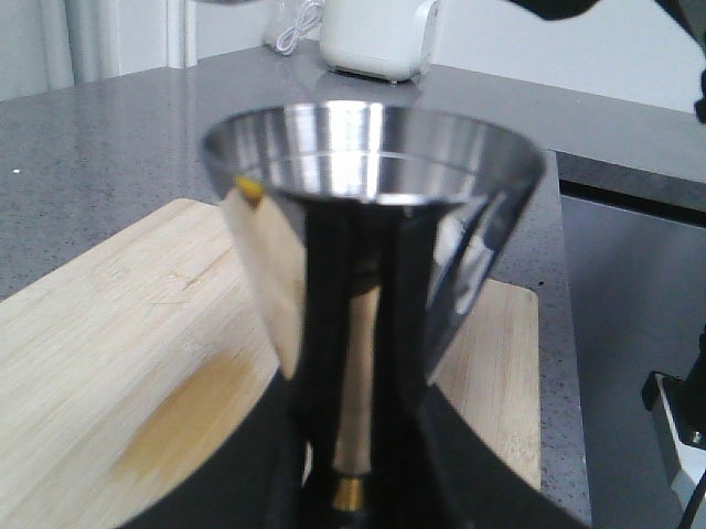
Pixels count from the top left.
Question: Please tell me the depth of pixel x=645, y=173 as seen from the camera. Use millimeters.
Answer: 748

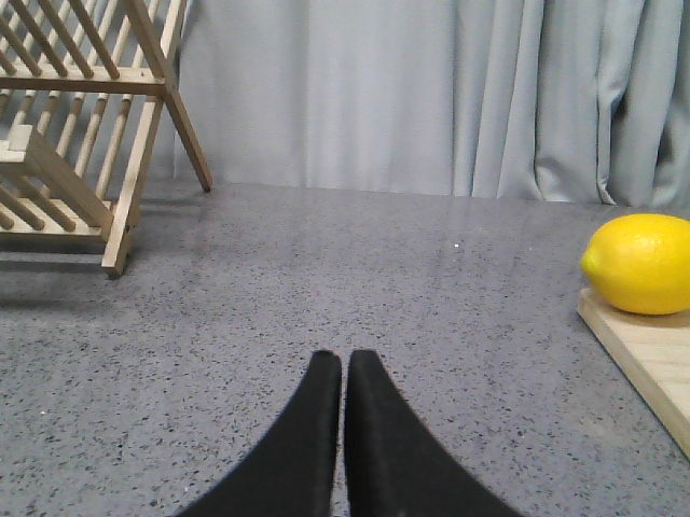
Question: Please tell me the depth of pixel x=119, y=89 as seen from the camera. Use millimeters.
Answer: 478

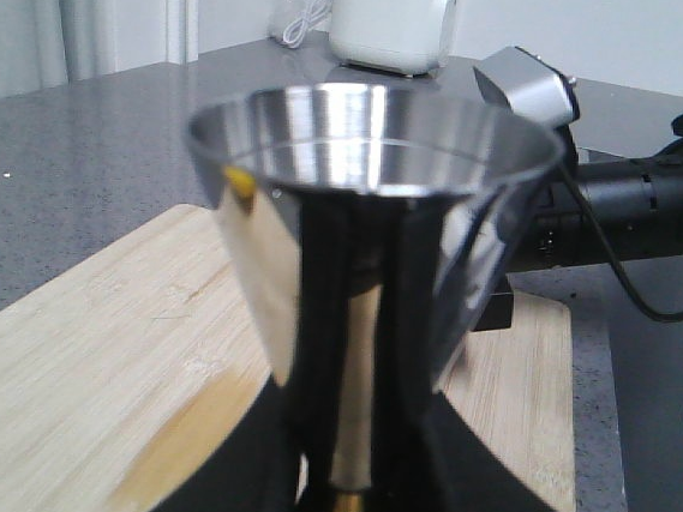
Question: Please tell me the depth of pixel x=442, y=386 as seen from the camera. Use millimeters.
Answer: 288

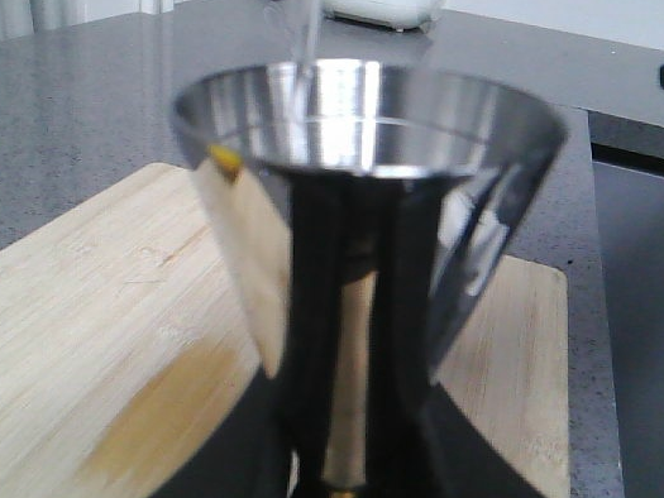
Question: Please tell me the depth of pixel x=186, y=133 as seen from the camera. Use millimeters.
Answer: 76

